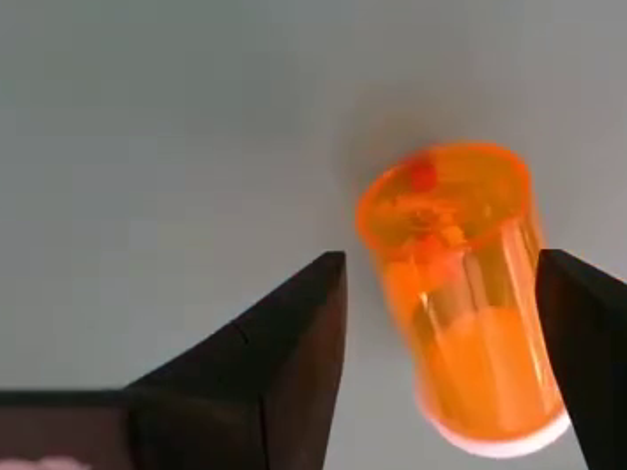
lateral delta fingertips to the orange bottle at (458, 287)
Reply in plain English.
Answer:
That's 0.006 m to the right.
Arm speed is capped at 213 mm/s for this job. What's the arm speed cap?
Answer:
213 mm/s
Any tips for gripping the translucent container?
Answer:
Close gently around its sides so the thin-looking plastic doesn't crack or slip.
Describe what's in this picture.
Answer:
A translucent orange pill-style bottle with a white end lies on a plain grey surface, with dark gripper fingers near it.
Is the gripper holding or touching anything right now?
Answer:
Nothing clearly gripped
